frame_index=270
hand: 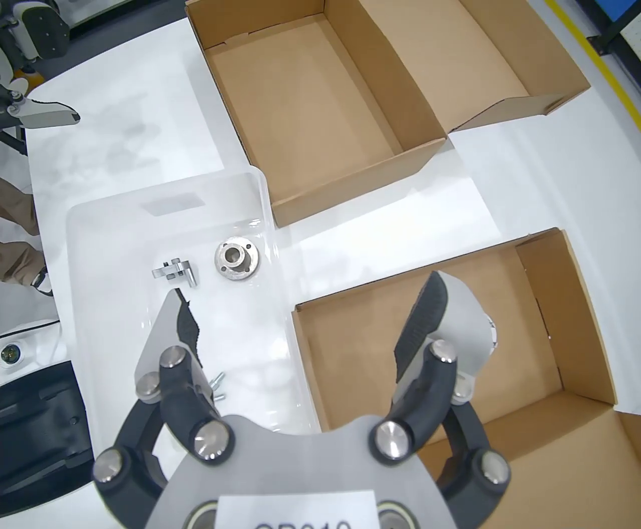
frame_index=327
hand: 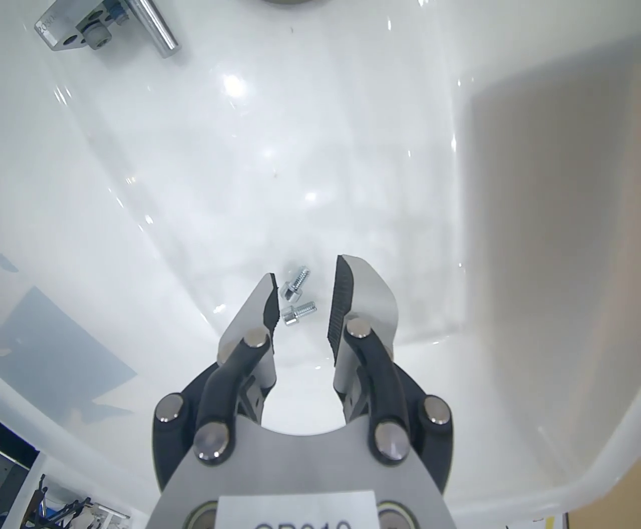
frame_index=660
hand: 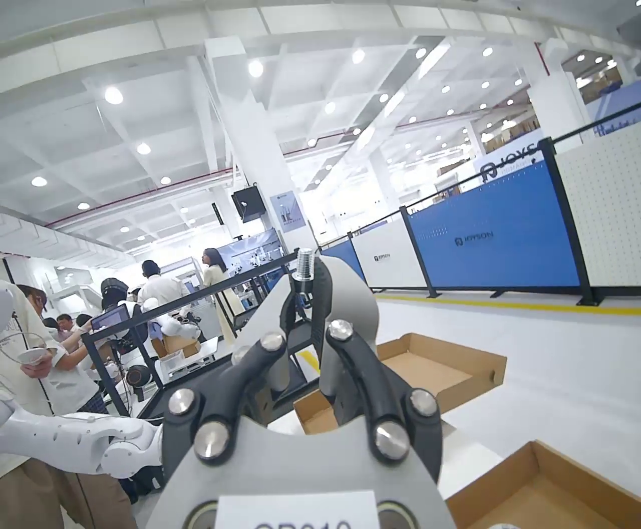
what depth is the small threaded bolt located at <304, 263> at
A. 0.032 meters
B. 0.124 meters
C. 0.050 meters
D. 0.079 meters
B

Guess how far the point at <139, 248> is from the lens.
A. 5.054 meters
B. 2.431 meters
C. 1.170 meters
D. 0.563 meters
A

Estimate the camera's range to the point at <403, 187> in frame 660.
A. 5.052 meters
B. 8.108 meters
A

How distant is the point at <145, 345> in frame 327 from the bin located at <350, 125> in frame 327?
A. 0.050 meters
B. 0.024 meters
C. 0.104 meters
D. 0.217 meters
D

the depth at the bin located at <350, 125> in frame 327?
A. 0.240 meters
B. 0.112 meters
B

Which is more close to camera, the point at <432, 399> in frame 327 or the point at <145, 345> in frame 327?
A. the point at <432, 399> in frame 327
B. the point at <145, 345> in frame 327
A

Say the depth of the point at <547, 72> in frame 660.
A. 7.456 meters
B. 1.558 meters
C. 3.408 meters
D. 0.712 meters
C

